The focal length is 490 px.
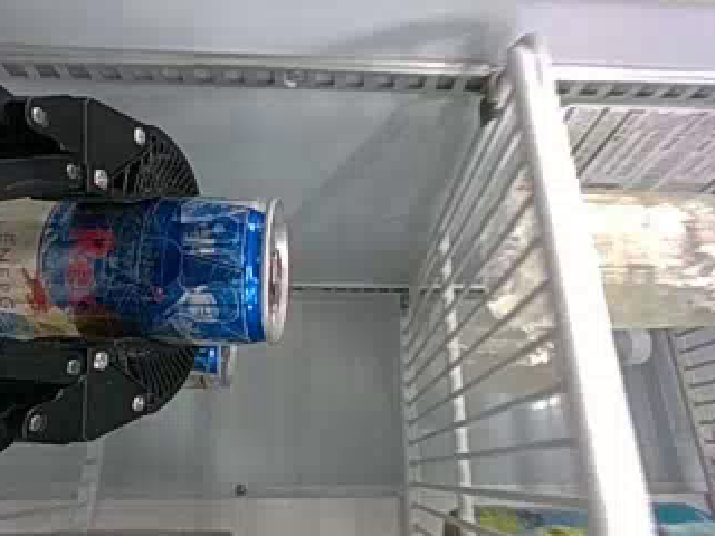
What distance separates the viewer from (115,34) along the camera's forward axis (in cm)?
20.4

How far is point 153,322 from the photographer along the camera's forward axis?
0.493ft

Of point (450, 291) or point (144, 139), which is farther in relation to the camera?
point (450, 291)

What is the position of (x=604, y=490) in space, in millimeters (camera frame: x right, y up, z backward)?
(63, -57, -124)

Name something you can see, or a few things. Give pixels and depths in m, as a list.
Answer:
- can [224, 269]: 0.149 m

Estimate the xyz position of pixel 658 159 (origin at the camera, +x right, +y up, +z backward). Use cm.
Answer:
(18.0, 6.5, -29.0)

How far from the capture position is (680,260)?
0.191 metres

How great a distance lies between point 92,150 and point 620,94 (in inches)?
9.17

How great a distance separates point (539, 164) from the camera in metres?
0.164

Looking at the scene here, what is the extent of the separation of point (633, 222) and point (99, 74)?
241mm

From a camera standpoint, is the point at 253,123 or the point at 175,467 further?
the point at 175,467

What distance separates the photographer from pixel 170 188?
16.8 centimetres

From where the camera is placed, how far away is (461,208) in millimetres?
287

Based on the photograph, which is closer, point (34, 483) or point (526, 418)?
point (34, 483)

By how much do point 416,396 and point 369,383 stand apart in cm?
8.4

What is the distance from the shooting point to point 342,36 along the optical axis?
0.206 m

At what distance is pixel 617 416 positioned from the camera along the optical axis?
0.131 meters

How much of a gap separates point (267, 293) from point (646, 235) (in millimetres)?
150
